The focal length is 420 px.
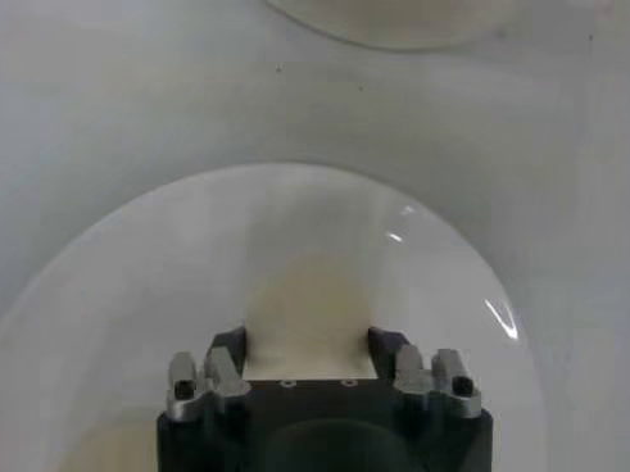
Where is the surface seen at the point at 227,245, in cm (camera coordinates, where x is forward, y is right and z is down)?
(22.1, -4.6, 0.5)

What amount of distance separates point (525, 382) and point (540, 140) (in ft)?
0.523

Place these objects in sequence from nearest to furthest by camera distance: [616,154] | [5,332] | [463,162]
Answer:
[5,332]
[463,162]
[616,154]

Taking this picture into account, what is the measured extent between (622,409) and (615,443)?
24 millimetres

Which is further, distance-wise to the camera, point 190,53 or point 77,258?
point 190,53

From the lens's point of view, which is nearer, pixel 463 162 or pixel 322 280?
pixel 322 280

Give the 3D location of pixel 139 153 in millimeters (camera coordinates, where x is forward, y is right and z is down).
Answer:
(222, -95, -44)

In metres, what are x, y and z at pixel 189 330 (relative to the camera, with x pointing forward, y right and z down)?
(0.222, -0.068, 0.050)

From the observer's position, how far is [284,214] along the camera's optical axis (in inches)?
8.85

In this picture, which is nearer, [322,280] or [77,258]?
[77,258]

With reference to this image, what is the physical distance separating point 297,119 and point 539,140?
0.169 m

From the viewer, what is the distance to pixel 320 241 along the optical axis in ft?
0.773

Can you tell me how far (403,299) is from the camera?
25.2 centimetres

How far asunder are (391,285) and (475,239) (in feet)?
0.232

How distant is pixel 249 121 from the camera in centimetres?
24.0

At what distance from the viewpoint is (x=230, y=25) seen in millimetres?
239

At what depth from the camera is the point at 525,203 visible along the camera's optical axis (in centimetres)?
29.1

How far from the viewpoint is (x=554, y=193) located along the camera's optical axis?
29.7 cm

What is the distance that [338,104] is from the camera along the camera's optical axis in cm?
25.5

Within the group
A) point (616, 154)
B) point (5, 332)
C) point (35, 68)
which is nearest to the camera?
point (5, 332)

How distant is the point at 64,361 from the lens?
0.196 meters

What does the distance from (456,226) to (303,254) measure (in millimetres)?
106

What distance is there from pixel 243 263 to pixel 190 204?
0.044 meters
